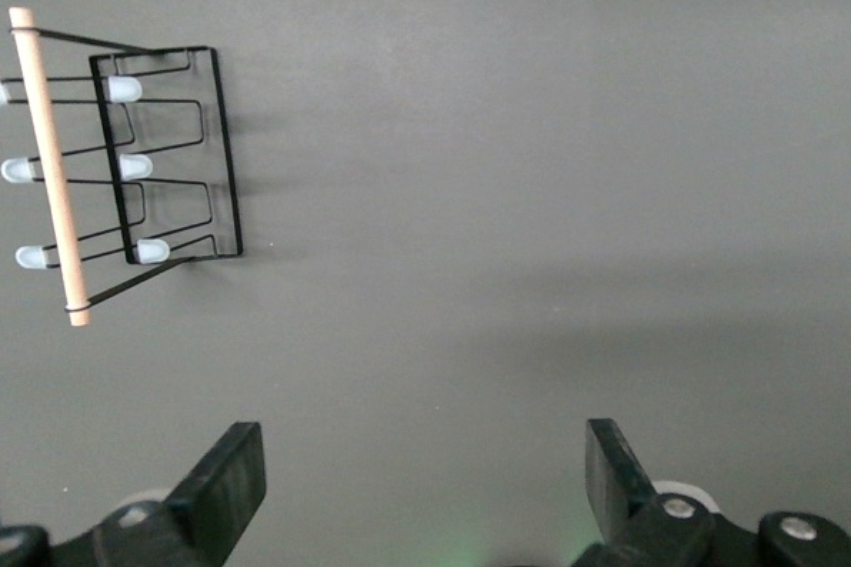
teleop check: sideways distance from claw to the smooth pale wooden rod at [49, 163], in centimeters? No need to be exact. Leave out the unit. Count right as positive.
-32

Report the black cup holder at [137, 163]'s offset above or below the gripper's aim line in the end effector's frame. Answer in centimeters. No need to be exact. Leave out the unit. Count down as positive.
-11

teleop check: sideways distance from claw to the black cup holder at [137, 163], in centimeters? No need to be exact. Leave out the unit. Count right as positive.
-28

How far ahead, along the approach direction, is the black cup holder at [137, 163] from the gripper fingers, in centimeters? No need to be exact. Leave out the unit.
33

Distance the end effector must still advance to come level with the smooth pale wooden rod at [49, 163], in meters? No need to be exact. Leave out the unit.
0.28

